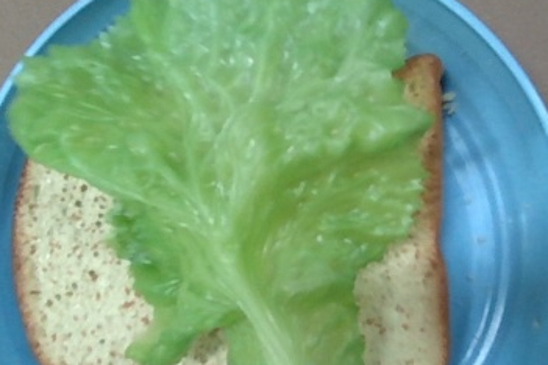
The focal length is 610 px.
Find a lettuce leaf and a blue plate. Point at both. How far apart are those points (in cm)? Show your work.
Lettuce leaf: at (239, 117), depth ~ 15.7 cm
Blue plate: at (511, 216), depth ~ 20.0 cm
Offset across the image ~ 8.6 cm
Depth offset = 20.0 - 15.7 = 4.3 cm
Straight-line distance = sqrt(offset across the image**2 + depth offset**2) = sqrt(8.6**2 + 4.3**2) = 9.6 cm
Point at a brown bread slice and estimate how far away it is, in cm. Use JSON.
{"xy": [83, 312], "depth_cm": 20.6}
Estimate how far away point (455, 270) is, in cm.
20.6
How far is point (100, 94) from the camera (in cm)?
16.1
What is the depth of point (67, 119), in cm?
16.0
